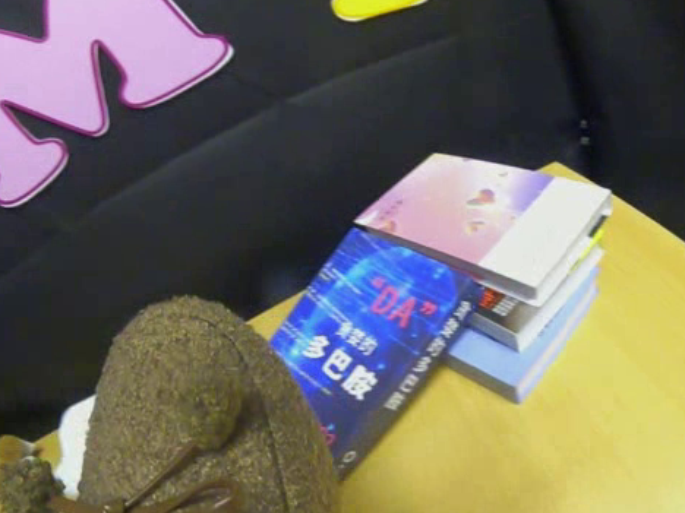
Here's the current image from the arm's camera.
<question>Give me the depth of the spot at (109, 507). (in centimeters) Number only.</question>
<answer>9.6</answer>
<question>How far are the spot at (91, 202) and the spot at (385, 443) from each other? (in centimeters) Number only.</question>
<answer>50.0</answer>
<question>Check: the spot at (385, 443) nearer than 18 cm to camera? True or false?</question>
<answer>false</answer>
